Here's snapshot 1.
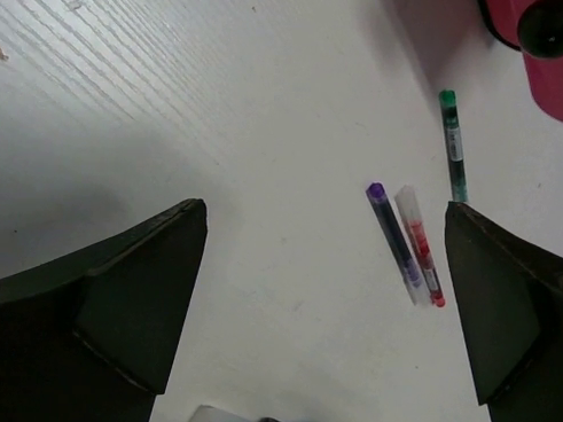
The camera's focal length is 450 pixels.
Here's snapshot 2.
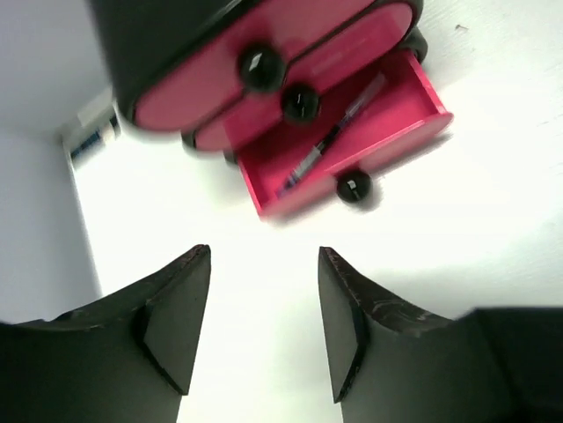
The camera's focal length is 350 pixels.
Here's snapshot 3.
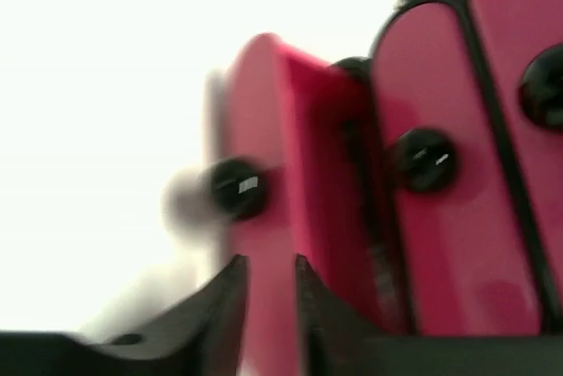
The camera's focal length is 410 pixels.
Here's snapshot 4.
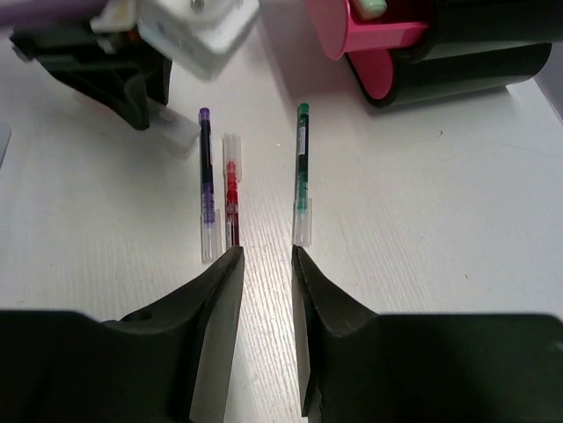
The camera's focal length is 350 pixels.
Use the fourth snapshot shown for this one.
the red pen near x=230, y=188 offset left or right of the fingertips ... Left 4 cm.
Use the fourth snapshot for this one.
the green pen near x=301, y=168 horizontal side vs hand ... Right.
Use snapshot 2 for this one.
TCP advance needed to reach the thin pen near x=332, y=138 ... 17 cm.
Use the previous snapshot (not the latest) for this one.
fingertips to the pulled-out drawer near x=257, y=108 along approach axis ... 9 cm.
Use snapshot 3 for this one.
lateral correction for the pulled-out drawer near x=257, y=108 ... Left 1 cm.
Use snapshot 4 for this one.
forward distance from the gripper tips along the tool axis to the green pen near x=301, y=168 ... 15 cm.
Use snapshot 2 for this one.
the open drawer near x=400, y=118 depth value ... 30 cm.
